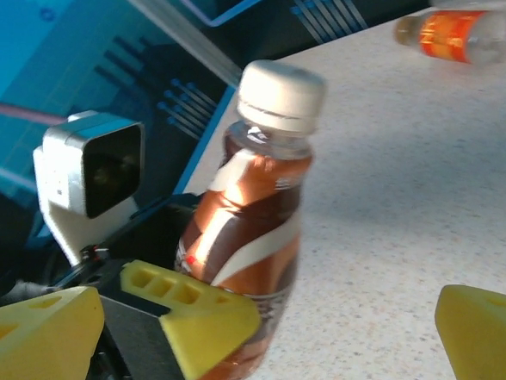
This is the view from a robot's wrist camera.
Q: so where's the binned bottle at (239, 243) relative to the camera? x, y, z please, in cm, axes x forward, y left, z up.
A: (14.0, 1.0, -2.7)
